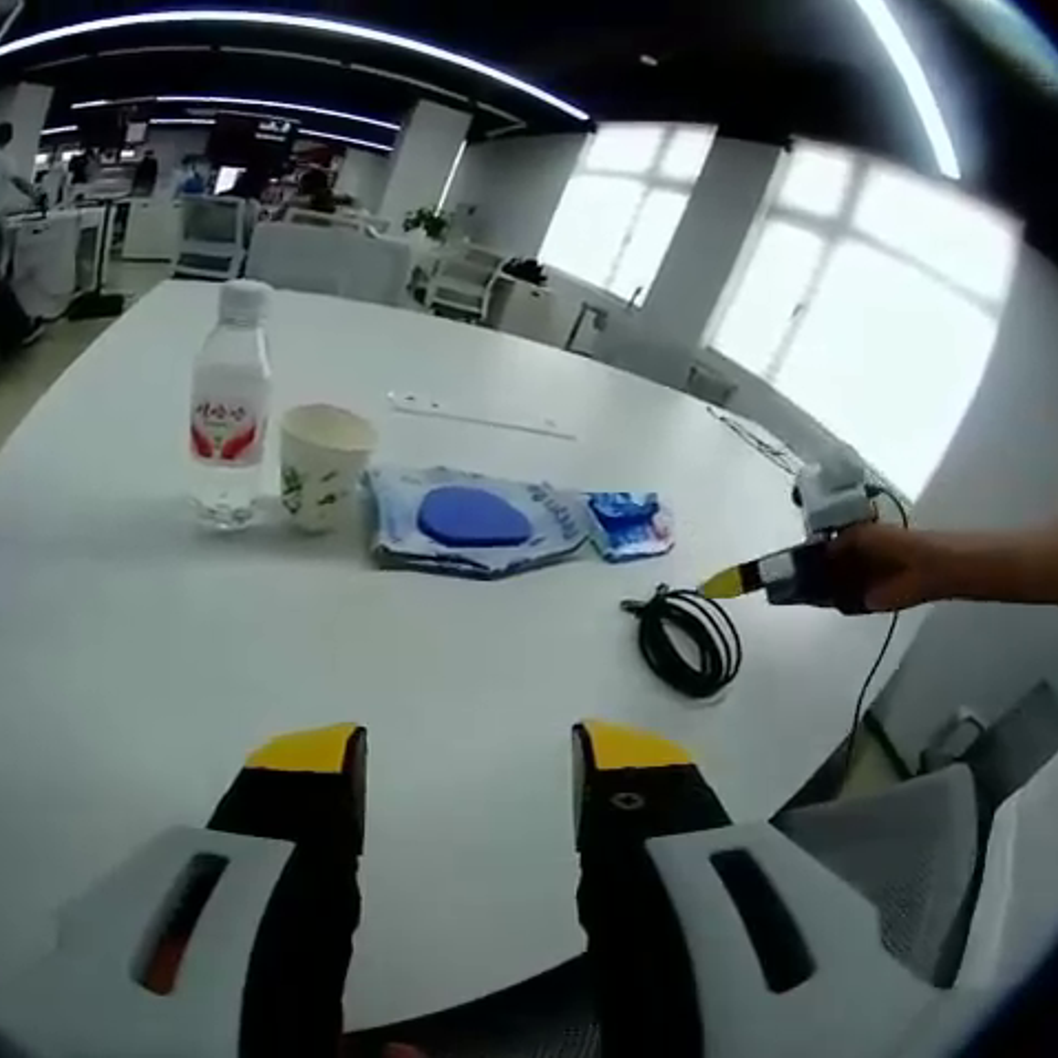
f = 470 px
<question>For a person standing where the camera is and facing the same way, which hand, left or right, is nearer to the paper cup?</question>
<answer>left</answer>
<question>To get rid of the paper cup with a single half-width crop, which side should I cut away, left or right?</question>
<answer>left</answer>
